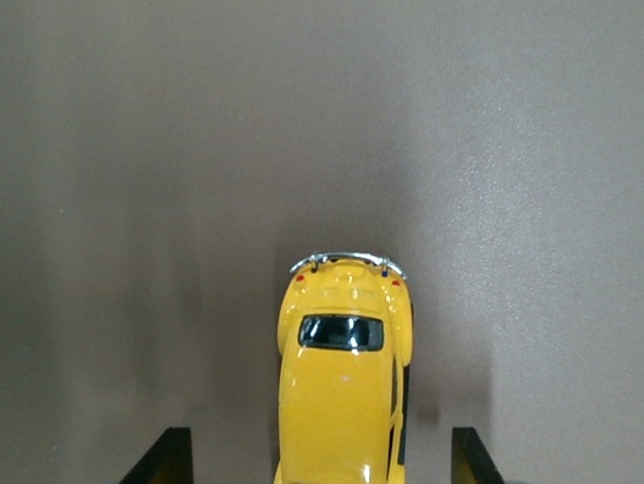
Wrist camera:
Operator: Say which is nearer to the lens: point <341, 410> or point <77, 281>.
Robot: It looks like point <341, 410> is nearer.
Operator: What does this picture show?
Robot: It shows a yellow toy car on a grey surface, between the two dark fingers of a gripper.
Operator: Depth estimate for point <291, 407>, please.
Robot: 5.6 in or so.
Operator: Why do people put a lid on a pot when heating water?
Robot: A lid keeps heat in, so the water boils faster.
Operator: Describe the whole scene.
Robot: A yellow toy car with dark windows and a silver bumper sits on a plain grey surface, seen from above. It is partly cut off by the bottom edge of the photo. Two dark gripper fingers show at the bottom, one on each side of the car.
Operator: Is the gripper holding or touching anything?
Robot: No, its fingers are apart and don't appear to be touching anything.
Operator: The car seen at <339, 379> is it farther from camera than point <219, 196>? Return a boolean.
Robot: False
